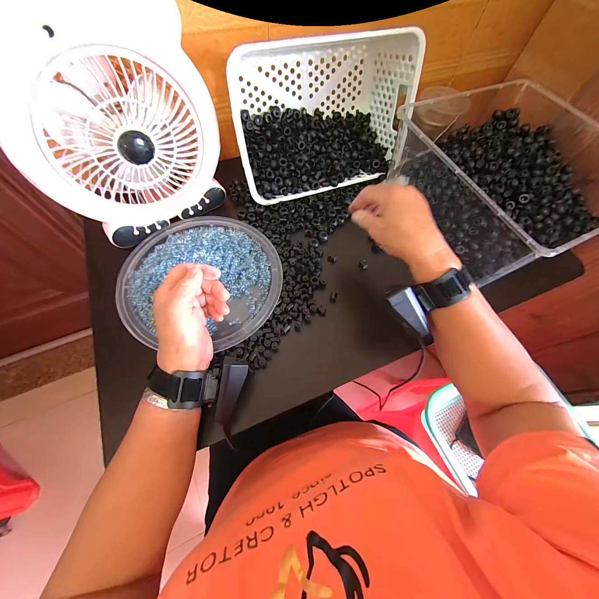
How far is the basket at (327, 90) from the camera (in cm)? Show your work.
Edge pixels: (226, 77), (420, 77)
Real size ≈ 34.0 cm
Apparent size = 420 - 226 = 194 px
Focal length ≈ 260 px
Depth = focal length × real size / apparent size = 260 × 34.0 / 194 = 45.6 cm
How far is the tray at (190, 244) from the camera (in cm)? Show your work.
Edge pixels: (115, 283), (283, 283)
Real size ≈ 25.1 cm
Apparent size = 283 - 115 = 168 px
Depth = focal length × real size / apparent size = 260 × 25.1 / 168 = 38.8 cm
